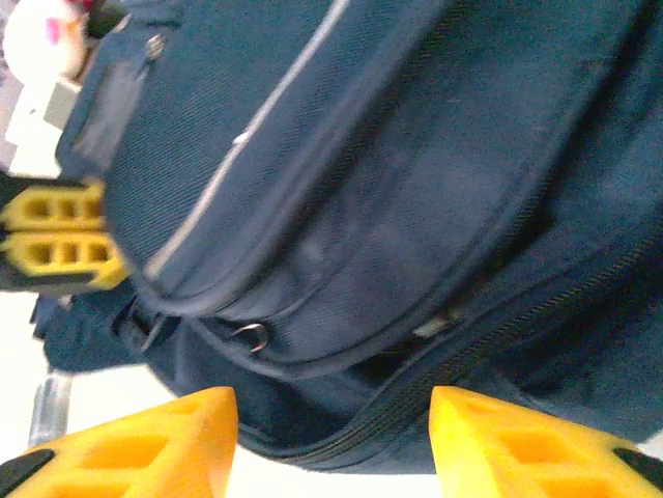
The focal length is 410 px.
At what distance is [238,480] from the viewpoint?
8.44 inches

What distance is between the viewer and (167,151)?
6.46 inches

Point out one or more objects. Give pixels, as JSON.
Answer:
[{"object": "bag", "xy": [395, 206]}]

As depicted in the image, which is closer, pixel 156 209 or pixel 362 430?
pixel 362 430

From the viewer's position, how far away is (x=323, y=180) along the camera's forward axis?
0.389ft

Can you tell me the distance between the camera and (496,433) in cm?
6.9

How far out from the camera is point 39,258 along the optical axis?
19.2 centimetres

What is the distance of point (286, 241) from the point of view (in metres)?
0.12

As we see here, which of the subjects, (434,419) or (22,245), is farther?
(22,245)

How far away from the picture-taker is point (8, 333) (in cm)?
42.4

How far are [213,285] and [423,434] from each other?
0.255ft

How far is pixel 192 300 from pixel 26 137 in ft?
1.70

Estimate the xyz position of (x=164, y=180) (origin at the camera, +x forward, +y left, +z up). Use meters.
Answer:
(0.159, 0.066, 0.029)

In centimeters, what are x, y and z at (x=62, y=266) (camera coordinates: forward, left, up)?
(19.2, 12.8, -0.6)

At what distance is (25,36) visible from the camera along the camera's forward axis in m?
0.49

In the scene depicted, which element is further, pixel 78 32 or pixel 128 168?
pixel 78 32

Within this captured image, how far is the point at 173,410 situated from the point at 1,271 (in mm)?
157

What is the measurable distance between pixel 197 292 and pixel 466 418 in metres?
0.09
